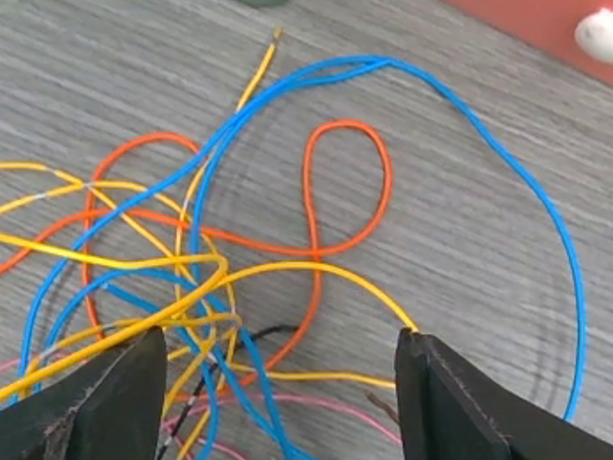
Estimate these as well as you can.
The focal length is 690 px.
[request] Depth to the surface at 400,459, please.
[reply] 21 centimetres
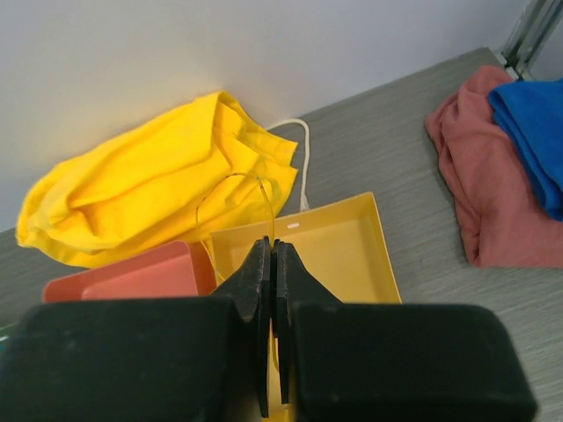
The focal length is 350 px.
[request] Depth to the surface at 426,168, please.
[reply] 43 centimetres
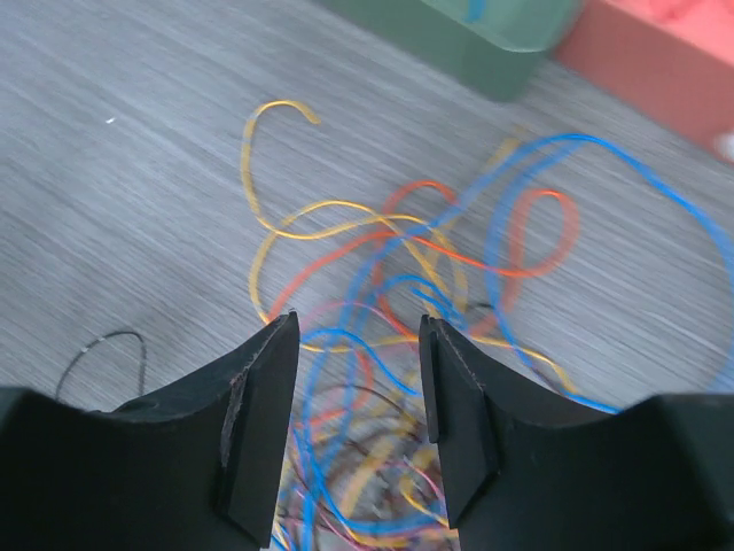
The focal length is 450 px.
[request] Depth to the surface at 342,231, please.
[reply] 24 centimetres
